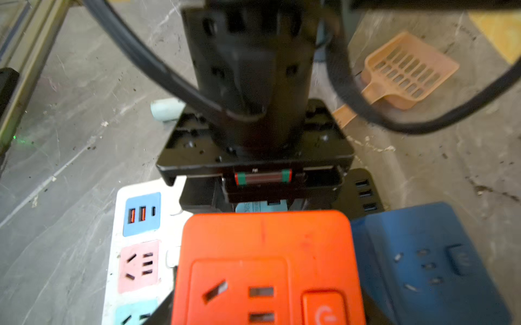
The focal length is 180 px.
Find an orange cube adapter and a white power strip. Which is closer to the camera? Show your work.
Orange cube adapter: at (268, 267), depth: about 5.9 cm
White power strip: at (174, 217), depth: about 17.0 cm
Compare the depths: 5.9 < 17.0
Answer: orange cube adapter
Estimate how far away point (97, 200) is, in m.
0.211
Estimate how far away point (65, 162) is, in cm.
23.2
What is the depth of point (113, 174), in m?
0.223
